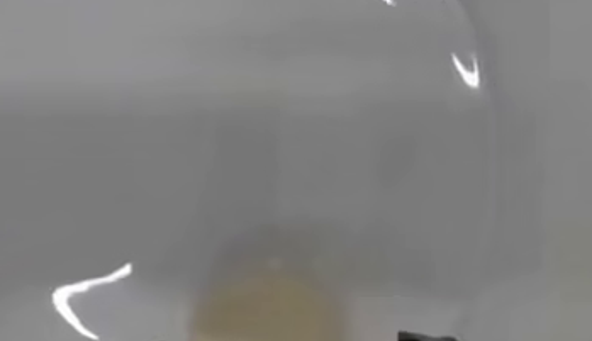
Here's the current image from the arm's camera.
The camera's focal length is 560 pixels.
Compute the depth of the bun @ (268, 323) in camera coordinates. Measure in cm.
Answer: Depth: 27.9 cm.
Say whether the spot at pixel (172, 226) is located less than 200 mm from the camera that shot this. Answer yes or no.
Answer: no
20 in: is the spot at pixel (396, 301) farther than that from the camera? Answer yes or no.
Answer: no
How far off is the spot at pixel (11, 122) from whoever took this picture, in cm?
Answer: Estimated at 25.4 cm.
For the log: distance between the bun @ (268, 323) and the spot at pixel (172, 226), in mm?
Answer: About 69 mm, straight-line.
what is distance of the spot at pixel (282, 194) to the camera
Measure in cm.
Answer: 28.1 cm, roughly.
